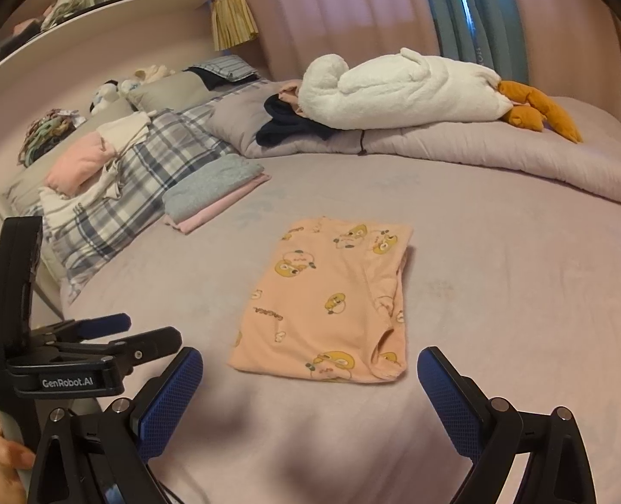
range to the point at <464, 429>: 6 cm.
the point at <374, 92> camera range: 47 cm.
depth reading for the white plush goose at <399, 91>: 46 cm.
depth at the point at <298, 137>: 70 cm.
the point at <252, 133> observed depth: 79 cm.
